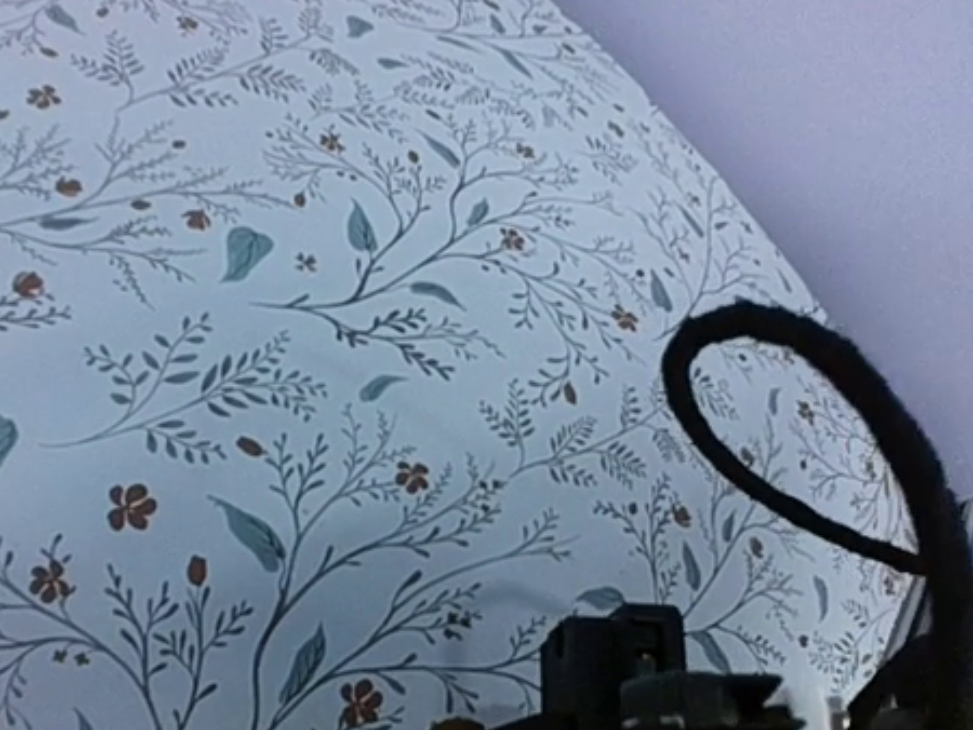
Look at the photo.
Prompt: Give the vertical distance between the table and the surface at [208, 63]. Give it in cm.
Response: About 0.0 centimeters.

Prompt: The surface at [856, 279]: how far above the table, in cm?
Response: About 2.6 centimeters.

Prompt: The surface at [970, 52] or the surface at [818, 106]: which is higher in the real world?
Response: The surface at [970, 52].

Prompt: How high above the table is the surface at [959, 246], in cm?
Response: About 12.0 centimeters.

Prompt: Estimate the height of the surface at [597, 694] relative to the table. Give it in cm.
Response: About 10.2 centimeters.

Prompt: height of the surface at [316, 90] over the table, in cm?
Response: About 0.0 centimeters.

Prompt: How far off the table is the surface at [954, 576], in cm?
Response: About 18.8 centimeters.

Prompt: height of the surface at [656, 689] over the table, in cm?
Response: About 16.1 centimeters.

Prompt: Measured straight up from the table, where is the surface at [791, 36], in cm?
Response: About 12.4 centimeters.

